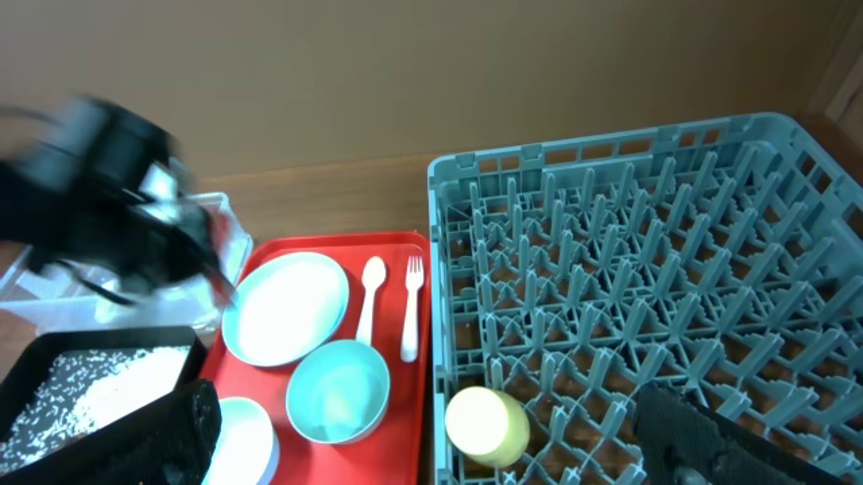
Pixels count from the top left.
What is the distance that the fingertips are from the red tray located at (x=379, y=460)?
43.2 centimetres

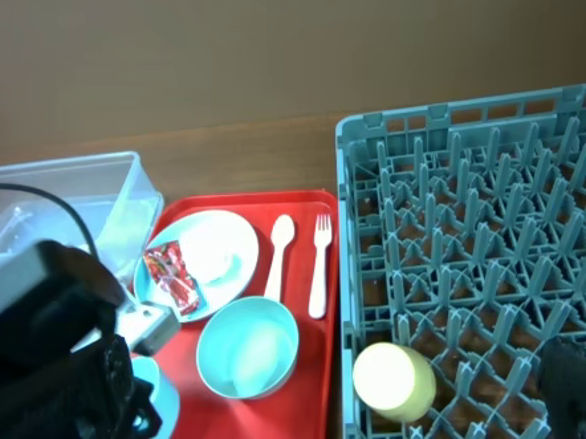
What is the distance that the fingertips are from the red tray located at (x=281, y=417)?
43.3 centimetres

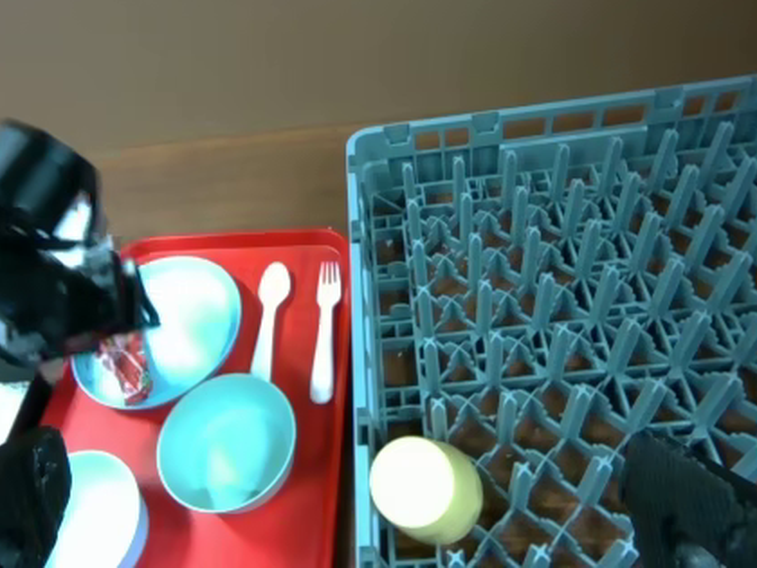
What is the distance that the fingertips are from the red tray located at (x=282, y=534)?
43.1 centimetres

